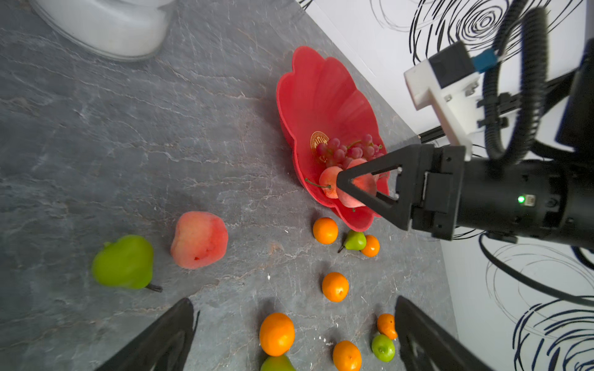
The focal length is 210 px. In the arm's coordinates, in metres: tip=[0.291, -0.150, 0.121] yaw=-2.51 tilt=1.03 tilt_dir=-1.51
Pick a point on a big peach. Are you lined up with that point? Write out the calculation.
Big peach: at (199, 246)
Going straight down, the gripper lands at: (200, 289)
Offset right in the image ≈ -0.018 m
Offset up in the image ≈ 0.029 m
Image right, in the arm's axes = (cos(yaw), sin(yaw)) = (cos(-2.51), sin(-2.51)) = (-0.807, -0.590)
Image up, in the arm's axes = (-sin(yaw), cos(yaw)) = (0.590, -0.807)
Move = offset right × image right + offset up × image up = -0.018 × (-0.807, -0.590) + 0.029 × (0.590, -0.807) = (0.032, -0.013) m
Target = tip + move = (0.291, -0.150) + (0.032, -0.013) = (0.323, -0.163) m
Distance to move = √(0.032² + (-0.013)²) = 0.035 m
Lined up (within 0.02 m)? 0.035 ≥ 0.02, so no
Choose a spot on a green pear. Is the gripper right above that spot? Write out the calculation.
Green pear: at (122, 263)
Going straight down, the gripper lands at: (200, 289)
Offset right in the image ≈ -0.059 m
Offset up in the image ≈ 0.018 m
Image right, in the arm's axes = (cos(yaw), sin(yaw)) = (cos(-2.51), sin(-2.51)) = (-0.807, -0.590)
Image up, in the arm's axes = (-sin(yaw), cos(yaw)) = (0.590, -0.807)
Move = offset right × image right + offset up × image up = -0.059 × (-0.807, -0.590) + 0.018 × (0.590, -0.807) = (0.058, 0.020) m
Target = tip + move = (0.291, -0.150) + (0.058, 0.020) = (0.349, -0.130) m
Distance to move = √(0.058² + 0.020²) = 0.061 m
Lined up (within 0.02 m)? 0.061 ≥ 0.02, so no
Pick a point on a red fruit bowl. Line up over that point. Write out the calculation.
Red fruit bowl: at (324, 110)
Going straight down, the gripper lands at: (200, 289)
Offset right in the image ≈ 0.169 m
Offset up in the image ≈ 0.257 m
Image right, in the arm's axes = (cos(yaw), sin(yaw)) = (cos(-2.51), sin(-2.51)) = (-0.807, -0.590)
Image up, in the arm's axes = (-sin(yaw), cos(yaw)) = (0.590, -0.807)
Move = offset right × image right + offset up × image up = 0.169 × (-0.807, -0.590) + 0.257 × (0.590, -0.807) = (0.015, -0.307) m
Target = tip + move = (0.291, -0.150) + (0.015, -0.307) = (0.306, -0.457) m
Distance to move = √(0.015² + (-0.307)²) = 0.307 m
Lined up to begin with (within 0.02 m)? 0.307 ≥ 0.02, so no
